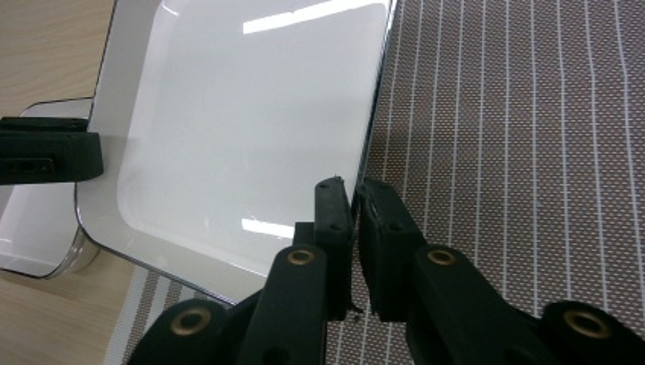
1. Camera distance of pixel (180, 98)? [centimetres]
17.1
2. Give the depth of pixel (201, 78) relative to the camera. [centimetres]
16.8
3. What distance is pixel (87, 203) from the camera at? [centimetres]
17.0
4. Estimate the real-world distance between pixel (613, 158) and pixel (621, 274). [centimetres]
5.4
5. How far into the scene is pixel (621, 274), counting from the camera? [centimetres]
14.2
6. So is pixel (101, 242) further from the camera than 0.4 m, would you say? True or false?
False
